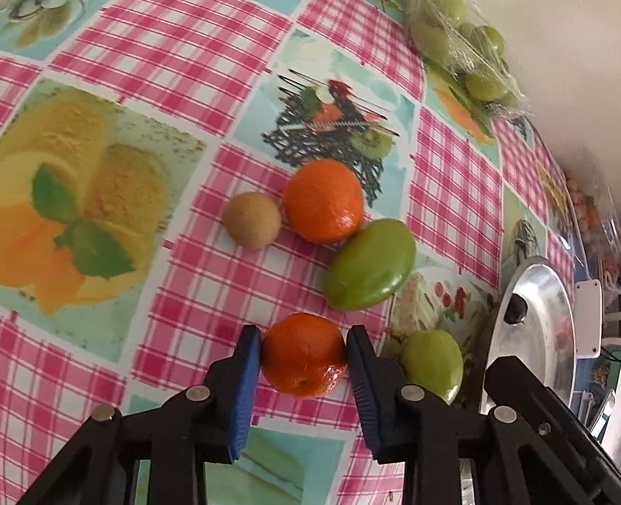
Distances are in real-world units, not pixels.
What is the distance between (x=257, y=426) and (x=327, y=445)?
0.139ft

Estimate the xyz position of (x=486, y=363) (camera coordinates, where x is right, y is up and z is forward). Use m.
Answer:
(0.112, -0.070, 0.169)

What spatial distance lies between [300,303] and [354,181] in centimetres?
6.5

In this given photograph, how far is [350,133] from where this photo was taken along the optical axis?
193 millimetres

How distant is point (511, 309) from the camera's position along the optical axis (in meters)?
0.224

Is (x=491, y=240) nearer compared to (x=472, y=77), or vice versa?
(x=491, y=240)

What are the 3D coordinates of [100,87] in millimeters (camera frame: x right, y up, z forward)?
(-111, 88, 124)

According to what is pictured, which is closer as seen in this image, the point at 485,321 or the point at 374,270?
the point at 374,270

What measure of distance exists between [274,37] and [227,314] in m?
0.182

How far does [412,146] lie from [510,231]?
14.5 centimetres

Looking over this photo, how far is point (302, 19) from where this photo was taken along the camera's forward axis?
0.645 ft

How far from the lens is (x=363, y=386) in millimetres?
91

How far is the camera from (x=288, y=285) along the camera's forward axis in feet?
0.504

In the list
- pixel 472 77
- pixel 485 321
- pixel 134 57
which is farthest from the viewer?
pixel 472 77

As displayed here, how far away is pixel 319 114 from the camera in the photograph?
184 mm

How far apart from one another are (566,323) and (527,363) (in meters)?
0.079

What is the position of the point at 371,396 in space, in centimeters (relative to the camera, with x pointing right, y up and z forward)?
(1.7, -4.0, 8.1)

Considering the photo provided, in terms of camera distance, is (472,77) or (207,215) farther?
(472,77)

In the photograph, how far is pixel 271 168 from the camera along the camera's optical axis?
0.162 metres

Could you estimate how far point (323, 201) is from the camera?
5.32 inches

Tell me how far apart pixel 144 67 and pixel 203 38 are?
0.044 metres

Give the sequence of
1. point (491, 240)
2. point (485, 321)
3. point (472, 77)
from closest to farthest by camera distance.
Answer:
point (485, 321) < point (491, 240) < point (472, 77)

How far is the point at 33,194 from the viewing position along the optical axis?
0.102 metres
